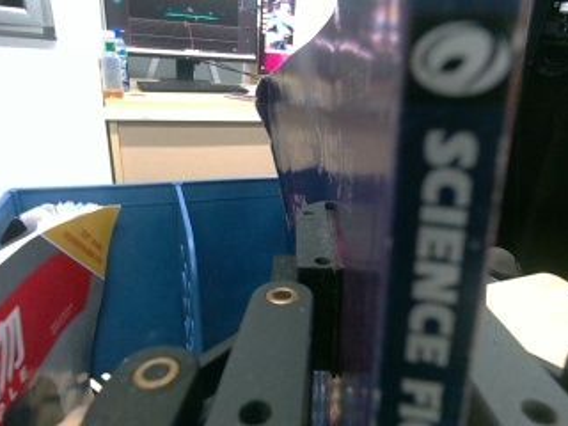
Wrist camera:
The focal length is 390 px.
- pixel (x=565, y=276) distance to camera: 148.0 centimetres
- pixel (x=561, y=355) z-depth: 50.0 centimetres
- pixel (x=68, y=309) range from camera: 20.4 centimetres
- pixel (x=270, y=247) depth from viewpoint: 27.1 centimetres
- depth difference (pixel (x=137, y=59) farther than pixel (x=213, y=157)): 29.8 centimetres
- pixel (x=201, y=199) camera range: 24.0 centimetres
